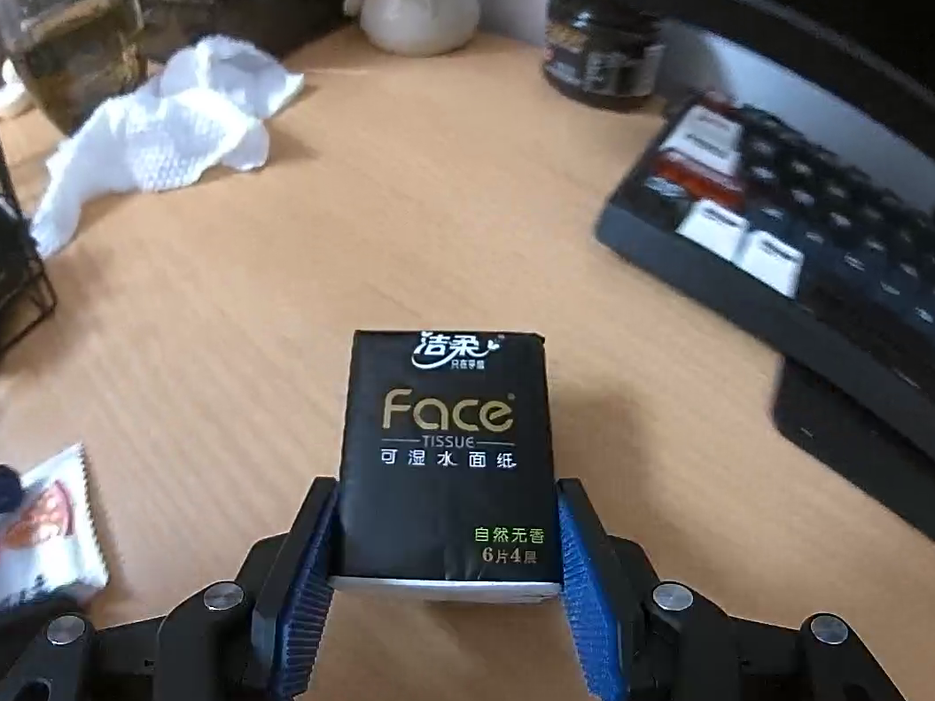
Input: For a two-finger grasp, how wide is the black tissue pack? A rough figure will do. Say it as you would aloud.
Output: Forty-four millimetres.
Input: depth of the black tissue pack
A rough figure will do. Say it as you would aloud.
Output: One hundred five millimetres.
